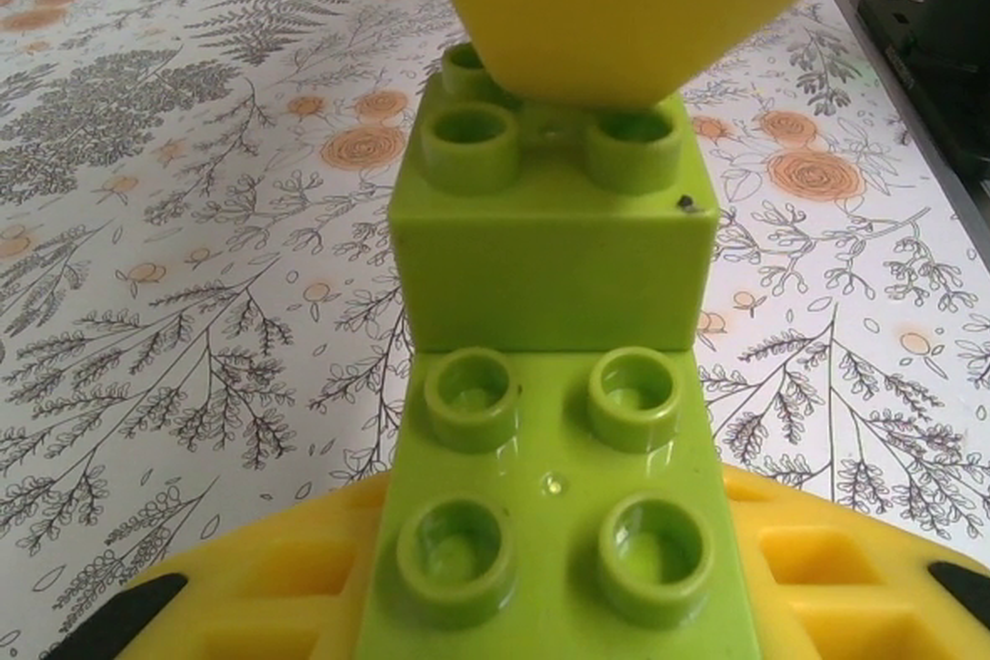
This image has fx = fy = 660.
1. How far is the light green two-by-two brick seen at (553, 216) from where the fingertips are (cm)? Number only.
5.0
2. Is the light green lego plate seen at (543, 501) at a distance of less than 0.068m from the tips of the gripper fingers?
Yes.
